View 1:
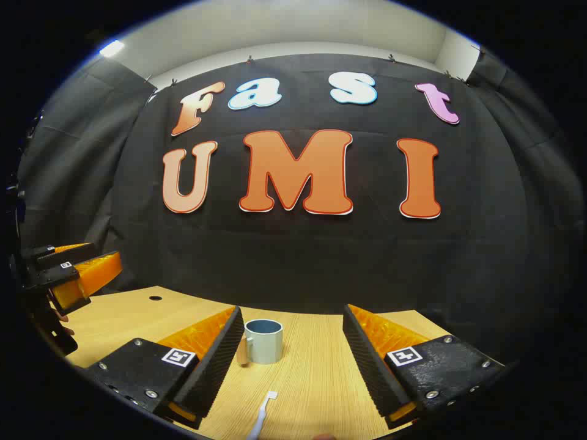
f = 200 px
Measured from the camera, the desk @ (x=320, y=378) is 23.8 cm away.
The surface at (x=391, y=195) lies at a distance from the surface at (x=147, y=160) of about 104.5 cm.
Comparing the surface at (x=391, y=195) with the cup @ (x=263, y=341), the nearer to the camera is the cup @ (x=263, y=341).
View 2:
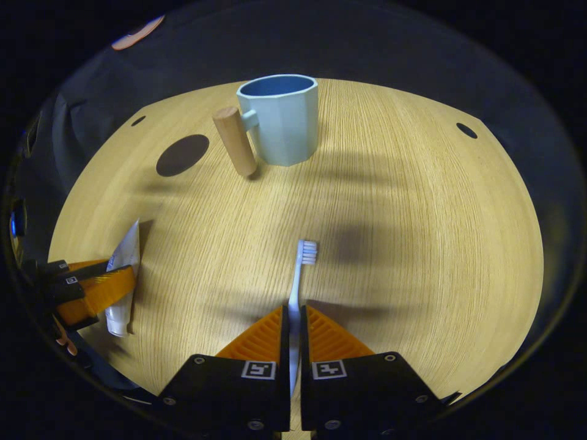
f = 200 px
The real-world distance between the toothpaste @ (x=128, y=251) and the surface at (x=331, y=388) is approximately 23.9 cm.
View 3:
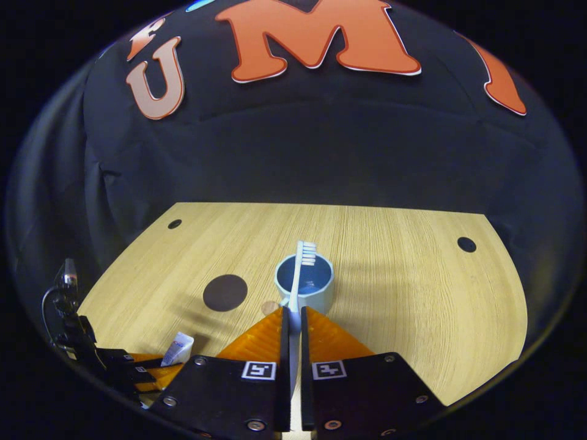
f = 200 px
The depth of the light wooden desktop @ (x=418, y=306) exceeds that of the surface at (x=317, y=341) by 16.8 cm.
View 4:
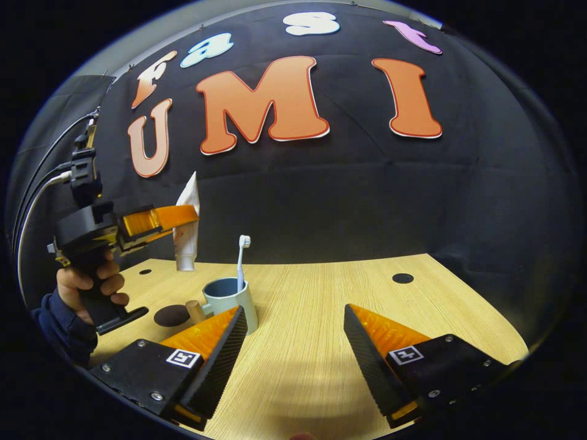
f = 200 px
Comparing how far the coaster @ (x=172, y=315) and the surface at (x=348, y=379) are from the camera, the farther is the coaster @ (x=172, y=315).
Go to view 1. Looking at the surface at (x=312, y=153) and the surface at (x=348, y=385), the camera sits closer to the surface at (x=348, y=385).
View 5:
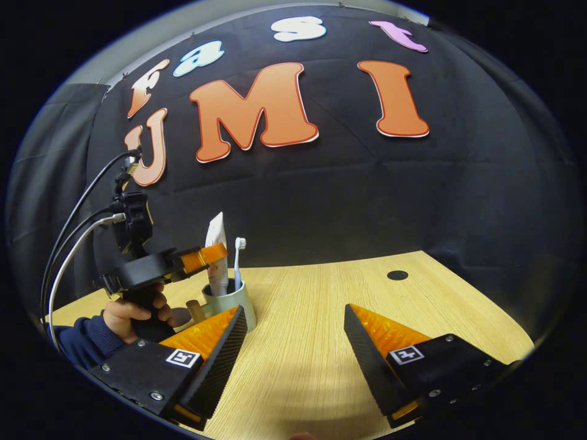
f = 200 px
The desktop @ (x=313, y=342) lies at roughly 26.1 cm from the camera.
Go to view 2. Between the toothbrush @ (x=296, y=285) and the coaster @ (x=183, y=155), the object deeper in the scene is the coaster.
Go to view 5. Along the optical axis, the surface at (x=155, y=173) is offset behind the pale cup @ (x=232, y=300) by 27.5 cm.
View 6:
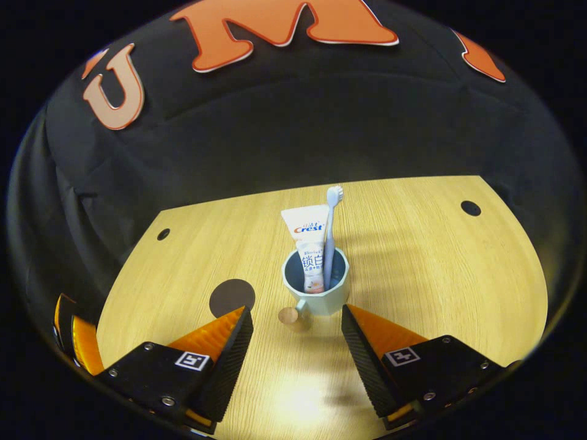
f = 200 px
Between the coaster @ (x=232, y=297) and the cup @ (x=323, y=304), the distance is 18.3 cm.
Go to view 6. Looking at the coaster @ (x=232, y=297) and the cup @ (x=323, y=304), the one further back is the coaster.
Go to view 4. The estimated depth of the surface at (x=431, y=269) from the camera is 42.0 cm.
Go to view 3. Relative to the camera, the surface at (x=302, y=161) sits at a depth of 45.8 cm.
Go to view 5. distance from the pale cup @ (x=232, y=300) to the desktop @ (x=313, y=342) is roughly 15.1 cm
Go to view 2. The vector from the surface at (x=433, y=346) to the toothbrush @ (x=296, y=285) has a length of 16.3 cm.
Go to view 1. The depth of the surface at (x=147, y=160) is 74.6 cm.
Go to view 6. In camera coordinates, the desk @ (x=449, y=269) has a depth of 25.8 cm.
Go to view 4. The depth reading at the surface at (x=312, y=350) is 24.0 cm.
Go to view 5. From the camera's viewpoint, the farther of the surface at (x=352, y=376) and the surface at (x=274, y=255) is the surface at (x=274, y=255).
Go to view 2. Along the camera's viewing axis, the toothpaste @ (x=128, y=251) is 16.9 cm out.
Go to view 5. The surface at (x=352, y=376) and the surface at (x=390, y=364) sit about 19.4 cm from each other.
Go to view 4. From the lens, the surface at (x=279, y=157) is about 48.3 cm away.
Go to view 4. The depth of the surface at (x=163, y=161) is 53.1 cm.
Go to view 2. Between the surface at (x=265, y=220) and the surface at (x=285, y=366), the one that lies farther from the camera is the surface at (x=265, y=220).
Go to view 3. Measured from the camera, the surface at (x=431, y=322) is 22.6 cm away.
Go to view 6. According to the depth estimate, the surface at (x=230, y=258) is 40.4 cm from the camera.
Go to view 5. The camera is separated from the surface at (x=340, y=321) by 30.5 cm.
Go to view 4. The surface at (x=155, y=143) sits 51.8 cm from the camera.
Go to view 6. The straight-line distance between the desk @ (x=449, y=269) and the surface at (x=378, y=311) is 15.5 cm.
